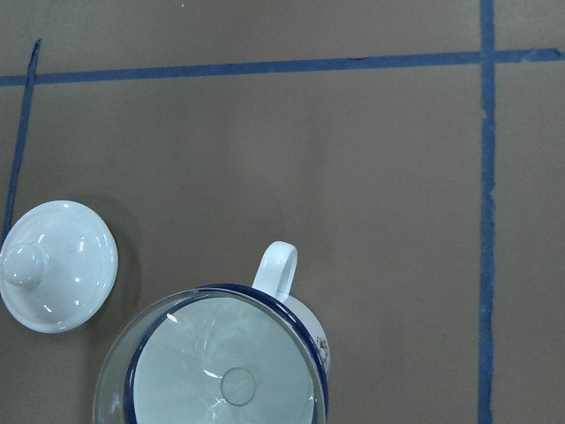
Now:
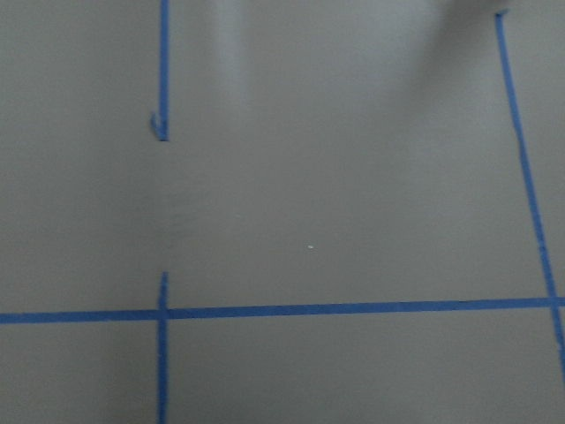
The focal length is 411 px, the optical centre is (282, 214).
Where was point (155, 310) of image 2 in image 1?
[27, 76]
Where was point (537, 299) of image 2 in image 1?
[463, 53]
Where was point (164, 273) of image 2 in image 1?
[37, 41]
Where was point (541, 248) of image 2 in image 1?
out of view
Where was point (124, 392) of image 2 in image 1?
out of view
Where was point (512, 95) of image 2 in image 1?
out of view
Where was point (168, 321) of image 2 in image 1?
[34, 85]
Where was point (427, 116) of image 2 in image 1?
out of view
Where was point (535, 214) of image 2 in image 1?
out of view
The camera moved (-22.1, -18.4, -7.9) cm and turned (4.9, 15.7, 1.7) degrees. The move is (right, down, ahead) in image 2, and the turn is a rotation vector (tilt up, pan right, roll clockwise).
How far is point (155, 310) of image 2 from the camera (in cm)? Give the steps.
In image 1: (27, 76)
Lens distortion: small
Without the rotation = (27, 76) rotated by (-4.9, -15.7, -1.7) degrees = (-160, 96)
Parallax in x = -160 − 155 = -315 px
Pixels from centre = -160 − 282 = -442 px
Depth = (focal length × move right − pixels from centre × move ahead) ÷ parallax = (411 × (-22.1) − (-442) × (-7.9)) ÷ (-315) = (-9083.1 − 3491.8) ÷ (-315) = -12574.9 ÷ (-315) = 39.9 cm
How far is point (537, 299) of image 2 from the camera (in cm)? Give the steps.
In image 1: (463, 53)
Lens distortion: small
Without the rotation = (463, 53) rotated by (-4.9, -15.7, -1.7) degrees = (333, 99)
Parallax in x = 333 − 537 = -204 px
Pixels from centre = 333 − 282 = 51 px
Depth = (focal length × move right − pixels from centre × move ahead) ÷ parallax = (411 × (-22.1) − 51 × (-7.9)) ÷ (-204) = (-9083.1 − (-402.9)) ÷ (-204) = -8680.2 ÷ (-204) = 42.6 cm
